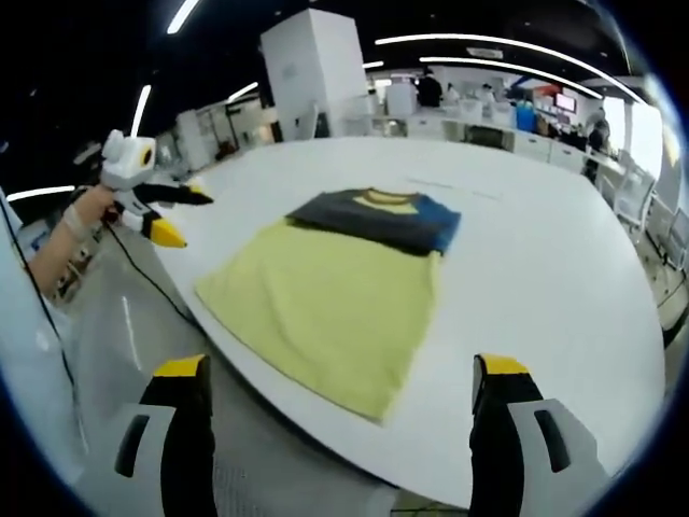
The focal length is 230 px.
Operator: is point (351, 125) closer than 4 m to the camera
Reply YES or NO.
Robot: YES.
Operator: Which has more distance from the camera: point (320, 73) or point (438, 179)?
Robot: Point (320, 73).
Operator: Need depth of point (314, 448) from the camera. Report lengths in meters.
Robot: 0.16 m.
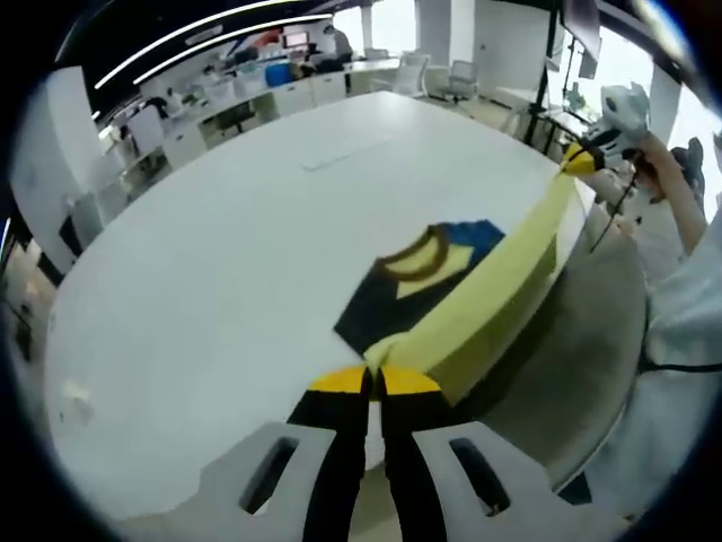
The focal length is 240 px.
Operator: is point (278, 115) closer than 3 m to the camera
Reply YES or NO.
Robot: YES.
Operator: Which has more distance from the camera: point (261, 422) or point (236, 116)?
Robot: Point (236, 116).
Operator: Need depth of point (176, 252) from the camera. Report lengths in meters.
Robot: 0.42 m.
